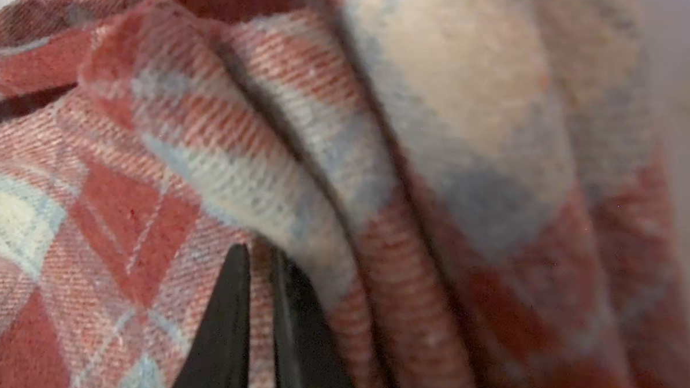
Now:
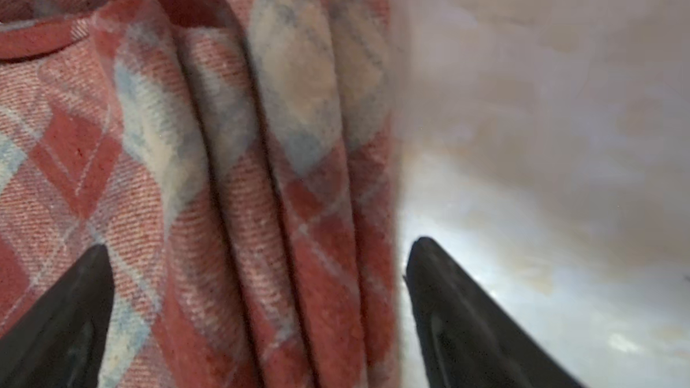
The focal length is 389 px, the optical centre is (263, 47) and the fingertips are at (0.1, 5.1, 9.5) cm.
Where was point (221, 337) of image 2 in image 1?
out of view
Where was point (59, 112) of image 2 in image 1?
[96, 167]
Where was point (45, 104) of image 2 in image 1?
[75, 159]
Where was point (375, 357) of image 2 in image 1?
out of view
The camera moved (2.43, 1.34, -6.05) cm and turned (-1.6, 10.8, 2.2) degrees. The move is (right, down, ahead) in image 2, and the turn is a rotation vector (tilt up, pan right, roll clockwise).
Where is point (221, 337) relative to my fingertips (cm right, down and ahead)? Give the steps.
Match in image 1: out of view, so can't triangulate
Estimated depth ≈ 11.0 cm
Right of the camera ≈ -1.2 cm
Down from the camera ≈ 7.7 cm
From the fingertips = (right, down, depth) − fingertips = (-1.2, 7.7, 11.0) − (0.1, 5.1, 9.5) = (-1.3, 2.6, 1.5) cm
Between the fingers? no
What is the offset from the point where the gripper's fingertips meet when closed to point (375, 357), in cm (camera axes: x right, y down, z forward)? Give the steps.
Match in image 1: out of view, so can't triangulate
Estimated depth ≈ 12.3 cm
Right of the camera ≈ 3.6 cm
Down from the camera ≈ 9.2 cm
From the fingertips = (right, down, depth) − fingertips = (3.6, 9.2, 12.3) − (0.1, 5.1, 9.5) = (3.5, 4.1, 2.8) cm
Between the fingers? no
